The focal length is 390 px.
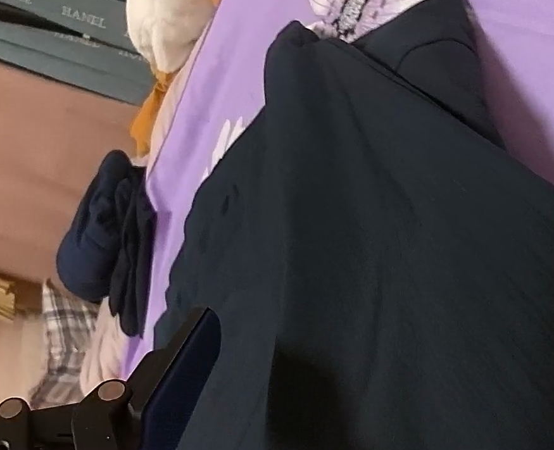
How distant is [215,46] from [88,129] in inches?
38.84

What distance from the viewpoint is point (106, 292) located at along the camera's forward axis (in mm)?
817

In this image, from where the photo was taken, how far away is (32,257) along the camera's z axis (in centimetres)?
157.0

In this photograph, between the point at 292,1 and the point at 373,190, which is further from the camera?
the point at 292,1

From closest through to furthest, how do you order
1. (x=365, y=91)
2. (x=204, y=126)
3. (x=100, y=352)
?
1. (x=365, y=91)
2. (x=204, y=126)
3. (x=100, y=352)

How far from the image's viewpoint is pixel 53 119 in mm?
1249

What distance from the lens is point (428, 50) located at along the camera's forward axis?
13.2cm

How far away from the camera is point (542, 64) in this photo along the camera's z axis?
96 mm

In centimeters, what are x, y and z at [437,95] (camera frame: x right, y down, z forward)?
(5.6, -4.6, 12.5)

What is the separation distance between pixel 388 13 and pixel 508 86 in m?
0.112

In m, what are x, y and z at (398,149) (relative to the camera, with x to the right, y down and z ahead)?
(0.043, -0.028, 0.134)

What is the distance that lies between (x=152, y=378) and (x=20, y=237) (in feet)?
5.956

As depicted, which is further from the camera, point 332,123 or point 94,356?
point 94,356

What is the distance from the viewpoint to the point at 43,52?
1074mm

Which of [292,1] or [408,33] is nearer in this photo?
[408,33]

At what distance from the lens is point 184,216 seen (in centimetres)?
59.3

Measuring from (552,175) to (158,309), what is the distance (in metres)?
0.653

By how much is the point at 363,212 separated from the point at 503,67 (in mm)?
76

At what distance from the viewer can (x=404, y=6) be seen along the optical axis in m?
0.178

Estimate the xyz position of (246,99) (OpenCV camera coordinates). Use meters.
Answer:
(-0.039, -0.146, 0.440)

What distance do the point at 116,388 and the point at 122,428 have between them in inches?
0.43

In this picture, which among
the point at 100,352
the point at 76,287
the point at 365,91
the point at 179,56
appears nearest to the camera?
the point at 365,91

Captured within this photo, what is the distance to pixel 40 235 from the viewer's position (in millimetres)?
1522
